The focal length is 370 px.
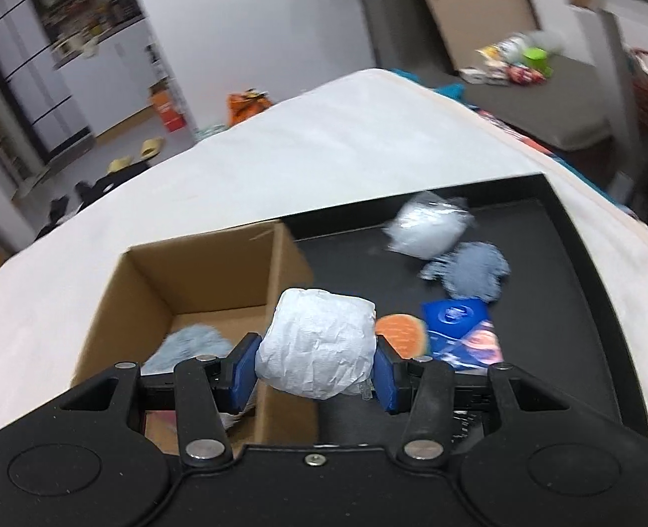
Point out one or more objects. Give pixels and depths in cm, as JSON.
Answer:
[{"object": "black tray", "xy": [569, 242], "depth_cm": 27.1}, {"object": "burger-shaped toy", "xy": [402, 333], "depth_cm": 24.9}, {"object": "cardboard box", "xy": [205, 267], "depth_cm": 29.1}, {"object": "blue tissue pack", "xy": [460, 325], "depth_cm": 24.2}, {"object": "grey fuzzy cloth", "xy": [469, 269], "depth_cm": 28.1}]

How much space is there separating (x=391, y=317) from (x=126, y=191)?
548mm

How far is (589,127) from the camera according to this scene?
430mm

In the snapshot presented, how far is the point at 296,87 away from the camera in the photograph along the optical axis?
1.466 meters

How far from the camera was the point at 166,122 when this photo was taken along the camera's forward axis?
1.874 metres

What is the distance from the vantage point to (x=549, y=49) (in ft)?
2.045

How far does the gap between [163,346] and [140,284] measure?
7.5 centimetres

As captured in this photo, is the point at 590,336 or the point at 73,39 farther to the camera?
the point at 73,39

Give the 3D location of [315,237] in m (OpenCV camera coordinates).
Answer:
(-0.008, -0.026, 0.369)

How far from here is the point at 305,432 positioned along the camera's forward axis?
21.5 centimetres

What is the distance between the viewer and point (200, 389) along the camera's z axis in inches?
3.08

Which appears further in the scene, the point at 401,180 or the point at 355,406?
the point at 401,180

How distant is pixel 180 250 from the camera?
280 mm

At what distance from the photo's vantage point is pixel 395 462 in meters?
0.055

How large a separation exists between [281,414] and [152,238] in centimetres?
36.4

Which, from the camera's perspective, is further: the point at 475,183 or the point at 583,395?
the point at 475,183

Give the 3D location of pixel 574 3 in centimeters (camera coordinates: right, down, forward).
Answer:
(25.9, -26.0, 24.2)

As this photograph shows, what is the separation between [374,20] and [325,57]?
27.6 cm
